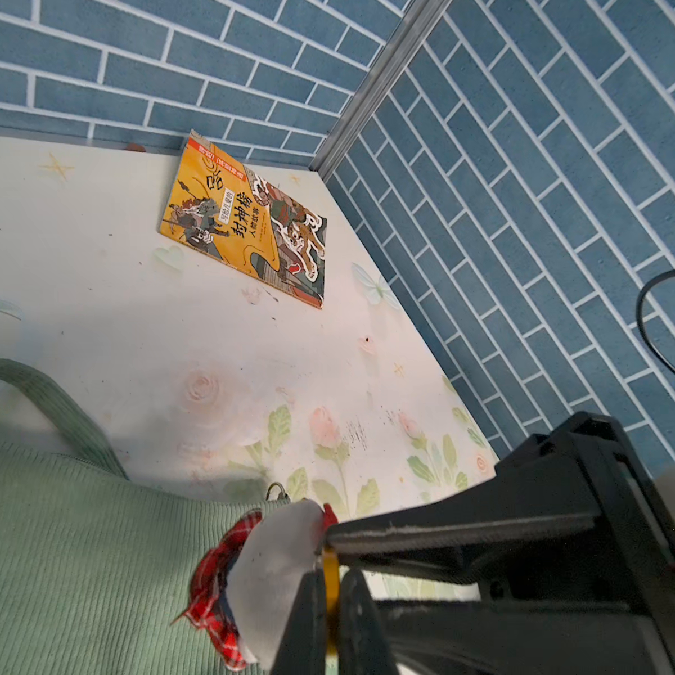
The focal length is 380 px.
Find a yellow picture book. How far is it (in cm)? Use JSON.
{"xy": [230, 214], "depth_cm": 50.1}
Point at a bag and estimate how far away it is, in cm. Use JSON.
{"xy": [36, 563], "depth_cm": 25.2}
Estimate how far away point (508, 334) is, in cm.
62.7
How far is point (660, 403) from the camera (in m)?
0.527
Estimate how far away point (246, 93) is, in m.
0.527
